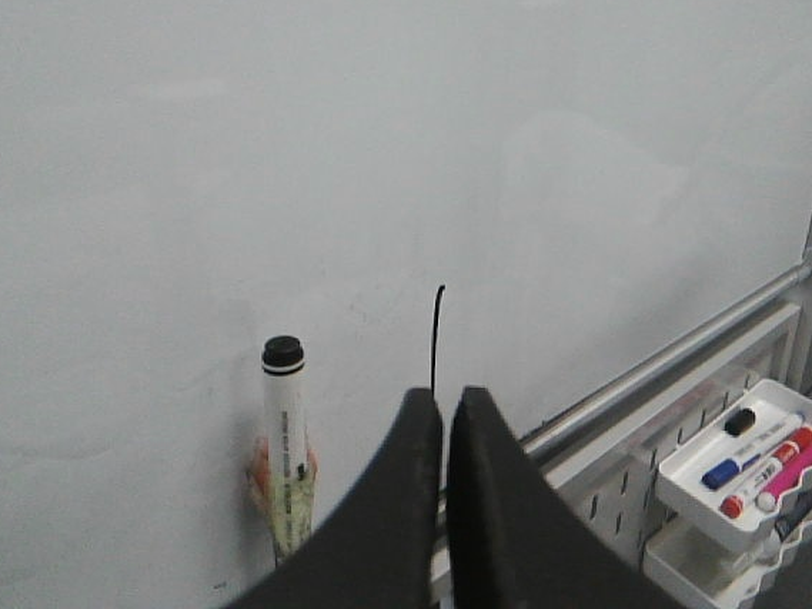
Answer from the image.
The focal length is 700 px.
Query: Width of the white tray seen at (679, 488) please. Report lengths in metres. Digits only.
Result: 0.096
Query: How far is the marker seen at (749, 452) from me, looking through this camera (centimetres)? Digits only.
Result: 62.2
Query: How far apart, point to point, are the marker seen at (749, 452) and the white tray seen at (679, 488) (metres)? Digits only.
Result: 0.093
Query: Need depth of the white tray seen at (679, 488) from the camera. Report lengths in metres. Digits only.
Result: 0.573
